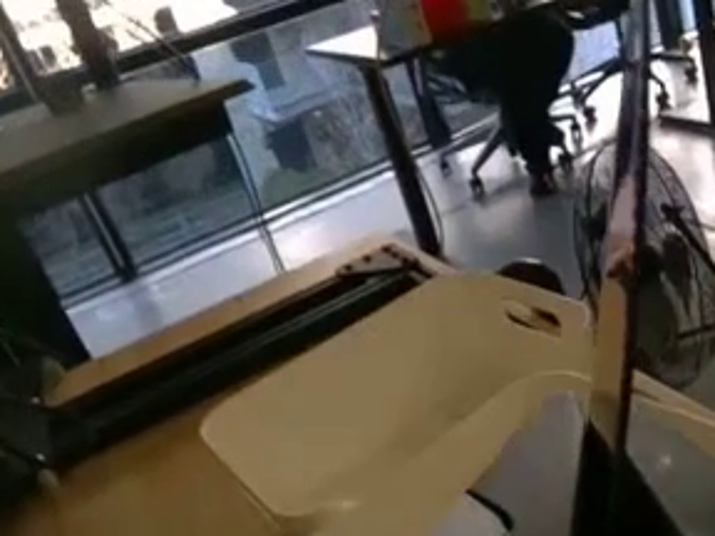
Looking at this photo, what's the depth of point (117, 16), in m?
The range from the camera to point (117, 16) is 3.418 m.
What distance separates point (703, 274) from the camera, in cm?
The depth of point (703, 274) is 187.9 cm.
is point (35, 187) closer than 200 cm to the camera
yes
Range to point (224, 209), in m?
From where the picture was taken, point (224, 209) is about 3.676 m away.
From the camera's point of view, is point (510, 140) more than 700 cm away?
no
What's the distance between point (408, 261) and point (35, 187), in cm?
Measured in 3D, the distance from point (408, 261) to point (35, 187) is 54.3 cm.
